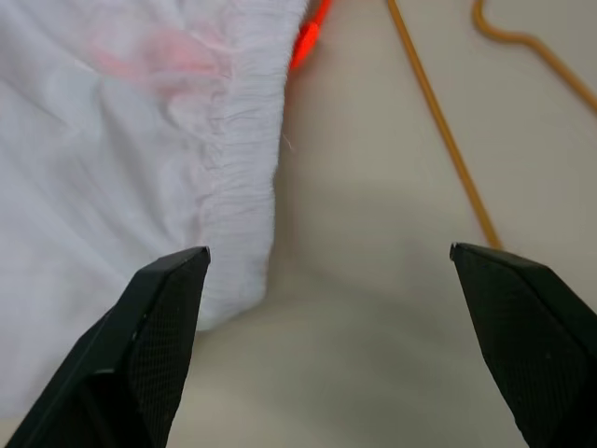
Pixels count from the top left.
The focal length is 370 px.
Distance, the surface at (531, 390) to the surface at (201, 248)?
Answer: 7.8 cm.
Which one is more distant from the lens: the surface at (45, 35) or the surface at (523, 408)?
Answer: The surface at (45, 35).
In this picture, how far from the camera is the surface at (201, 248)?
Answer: 9.7 cm.
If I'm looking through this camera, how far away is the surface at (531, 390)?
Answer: 6.8 cm.
